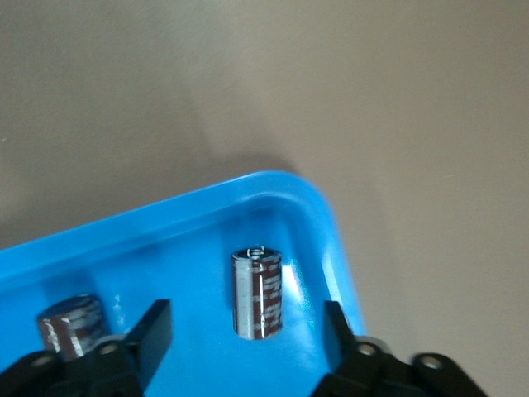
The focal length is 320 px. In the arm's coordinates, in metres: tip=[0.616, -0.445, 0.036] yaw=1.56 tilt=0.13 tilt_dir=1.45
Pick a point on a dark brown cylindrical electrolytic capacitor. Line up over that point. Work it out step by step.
Dark brown cylindrical electrolytic capacitor: at (72, 326)
Spot straight below the gripper: (245, 312)
Error right in the picture ≈ -0.093 m
Error up in the picture ≈ -0.004 m
Picture right, in the arm's axes = (cos(yaw), sin(yaw)) = (cos(1.56), sin(1.56)) = (0.011, 1.000)
Picture up, in the arm's axes = (-sin(yaw), cos(yaw)) = (-1.000, 0.011)
Move = error right · picture right + error up · picture up = -0.093 · (0.011, 1.000) + (-0.004) · (-1.000, 0.011) = (0.003, -0.093) m
Target = tip + move = (0.616, -0.445) + (0.003, -0.093) = (0.619, -0.538) m
Length of the move = √(0.003² + (-0.093)²) = 0.093 m
Lined up already (within 0.02 m)? 0.093 ≥ 0.02, so no
